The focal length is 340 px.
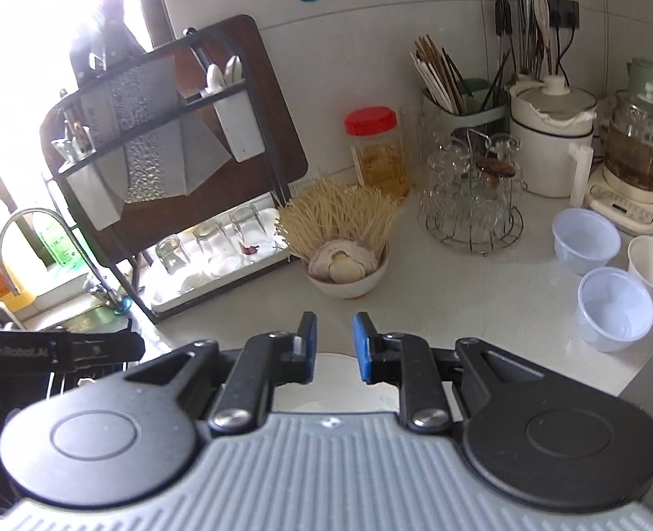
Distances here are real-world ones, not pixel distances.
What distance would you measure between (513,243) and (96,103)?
626 mm

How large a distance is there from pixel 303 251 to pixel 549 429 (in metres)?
0.412

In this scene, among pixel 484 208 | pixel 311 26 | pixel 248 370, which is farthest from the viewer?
pixel 311 26

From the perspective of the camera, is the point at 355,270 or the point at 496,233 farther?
the point at 496,233

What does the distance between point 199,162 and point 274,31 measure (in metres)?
0.261

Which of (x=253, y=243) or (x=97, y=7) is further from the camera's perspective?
(x=253, y=243)

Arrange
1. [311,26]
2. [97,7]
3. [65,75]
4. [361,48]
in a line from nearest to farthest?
[97,7], [65,75], [311,26], [361,48]

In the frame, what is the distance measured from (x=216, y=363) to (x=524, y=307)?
0.424 meters

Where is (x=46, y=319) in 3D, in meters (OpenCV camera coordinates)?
(-0.656, 0.145, 0.587)

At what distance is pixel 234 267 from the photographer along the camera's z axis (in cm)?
55.6

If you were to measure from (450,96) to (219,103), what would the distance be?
1.302 feet

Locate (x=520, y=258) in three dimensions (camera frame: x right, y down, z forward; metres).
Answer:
(0.294, -0.005, 0.455)

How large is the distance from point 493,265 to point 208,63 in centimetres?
49.4

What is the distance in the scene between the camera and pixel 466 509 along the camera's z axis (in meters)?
0.036

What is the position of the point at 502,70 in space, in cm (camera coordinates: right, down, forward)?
(38.6, -41.6, 57.3)

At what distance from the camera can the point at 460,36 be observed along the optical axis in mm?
546

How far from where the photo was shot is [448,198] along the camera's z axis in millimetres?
458

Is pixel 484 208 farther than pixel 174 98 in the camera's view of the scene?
Yes

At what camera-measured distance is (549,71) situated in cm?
53.5

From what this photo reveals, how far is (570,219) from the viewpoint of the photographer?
0.429 metres

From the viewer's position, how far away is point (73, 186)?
347mm

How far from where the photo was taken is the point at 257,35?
436mm

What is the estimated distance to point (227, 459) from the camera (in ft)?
0.154
